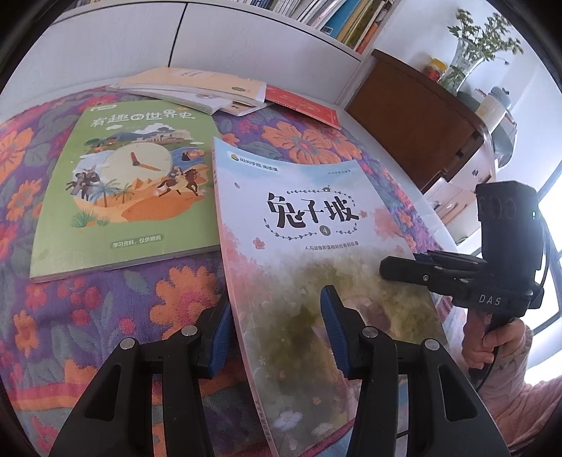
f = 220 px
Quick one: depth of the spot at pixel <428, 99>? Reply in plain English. Roughly 34.4 centimeters from the viewpoint.
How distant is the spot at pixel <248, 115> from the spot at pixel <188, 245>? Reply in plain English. 22.0 centimeters or so.
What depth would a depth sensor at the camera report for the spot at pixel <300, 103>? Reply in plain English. Its depth is about 34.5 centimeters.
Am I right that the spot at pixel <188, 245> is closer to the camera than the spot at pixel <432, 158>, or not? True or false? True
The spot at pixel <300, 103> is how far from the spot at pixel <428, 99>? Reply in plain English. Estimated: 32.6 centimeters.
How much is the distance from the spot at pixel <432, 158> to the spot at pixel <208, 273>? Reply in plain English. Roughly 51.6 centimeters.
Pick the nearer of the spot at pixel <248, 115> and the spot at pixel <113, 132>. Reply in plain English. The spot at pixel <113, 132> is nearer the lens.
